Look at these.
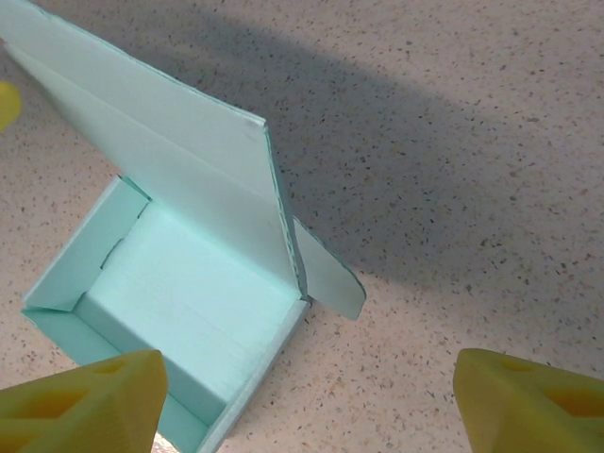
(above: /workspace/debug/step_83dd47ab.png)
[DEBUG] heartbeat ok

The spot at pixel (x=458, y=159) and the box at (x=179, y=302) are 21.7 cm apart.
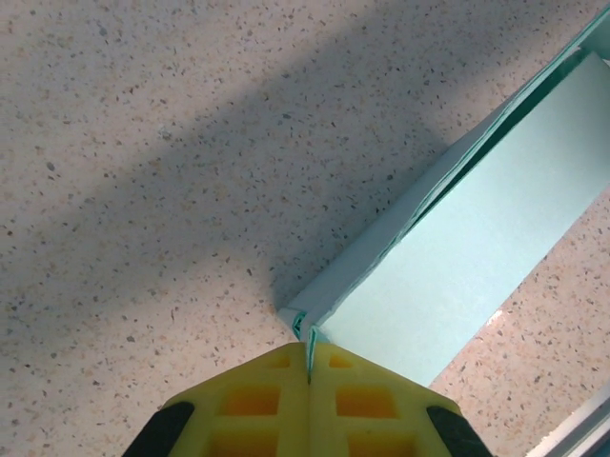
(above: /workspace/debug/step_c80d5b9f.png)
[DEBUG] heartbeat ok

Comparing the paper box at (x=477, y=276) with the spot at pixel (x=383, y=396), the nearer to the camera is the spot at pixel (x=383, y=396).
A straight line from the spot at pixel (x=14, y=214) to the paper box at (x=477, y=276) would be 22.8 cm long.
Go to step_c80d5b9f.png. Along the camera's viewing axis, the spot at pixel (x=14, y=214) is 19.9 cm out.
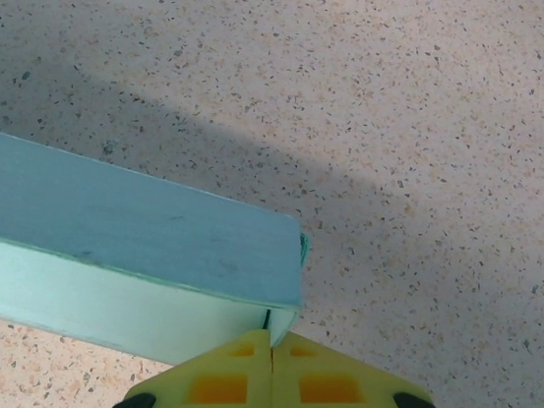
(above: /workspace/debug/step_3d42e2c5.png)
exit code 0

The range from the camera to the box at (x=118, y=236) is 7.8 cm.
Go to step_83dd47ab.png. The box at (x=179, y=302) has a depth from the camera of 25.6 cm.
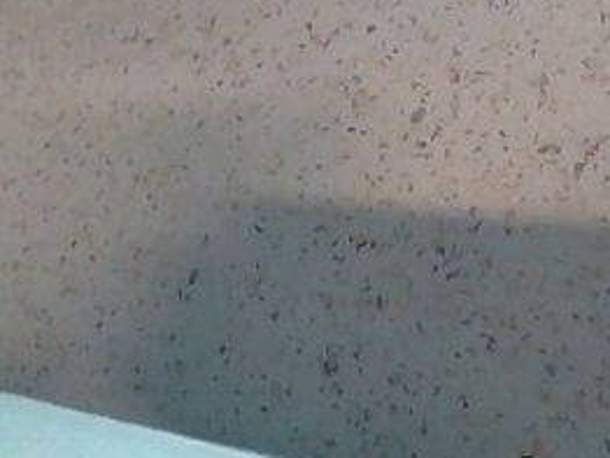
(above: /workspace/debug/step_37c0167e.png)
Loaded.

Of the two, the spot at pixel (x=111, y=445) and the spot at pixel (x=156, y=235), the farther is the spot at pixel (x=156, y=235).
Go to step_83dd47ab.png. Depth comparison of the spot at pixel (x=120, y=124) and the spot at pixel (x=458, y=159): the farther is the spot at pixel (x=458, y=159).
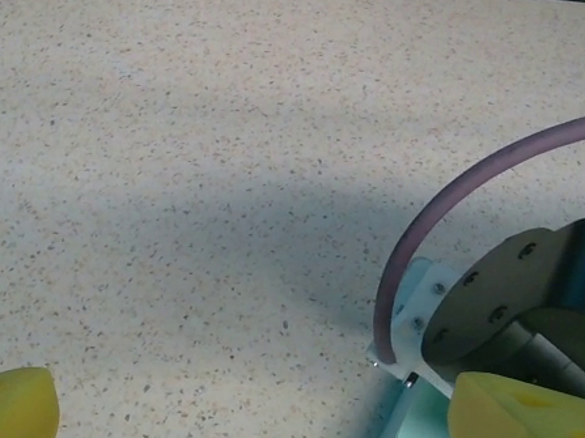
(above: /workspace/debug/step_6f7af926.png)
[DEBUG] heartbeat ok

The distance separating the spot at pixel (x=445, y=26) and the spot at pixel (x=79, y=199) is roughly 41.5 cm.
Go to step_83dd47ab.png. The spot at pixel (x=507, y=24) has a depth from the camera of 27.9 cm.
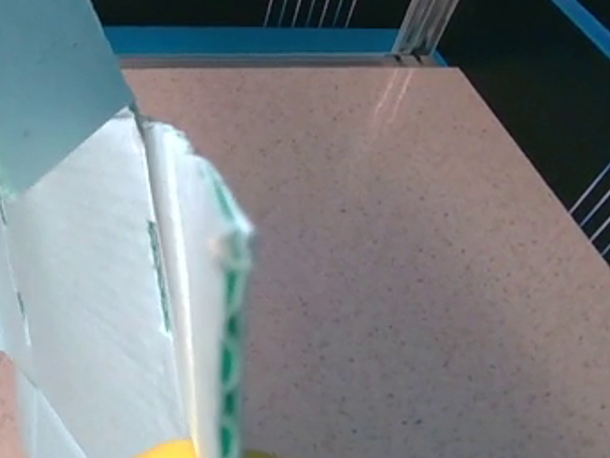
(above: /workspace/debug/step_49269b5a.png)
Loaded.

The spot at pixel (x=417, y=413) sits 53.9 cm from the camera.
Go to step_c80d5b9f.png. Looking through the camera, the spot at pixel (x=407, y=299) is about 11.4 cm away.
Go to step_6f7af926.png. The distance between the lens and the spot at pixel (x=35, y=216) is 33.4 cm.
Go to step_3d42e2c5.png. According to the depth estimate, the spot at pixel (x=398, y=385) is 6.7 cm from the camera.
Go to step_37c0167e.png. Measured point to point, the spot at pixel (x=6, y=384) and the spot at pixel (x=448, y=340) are 17.4 cm apart.
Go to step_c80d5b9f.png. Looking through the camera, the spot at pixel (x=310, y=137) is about 22.8 cm away.
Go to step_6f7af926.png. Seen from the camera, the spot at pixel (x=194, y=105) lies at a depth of 41.7 cm.
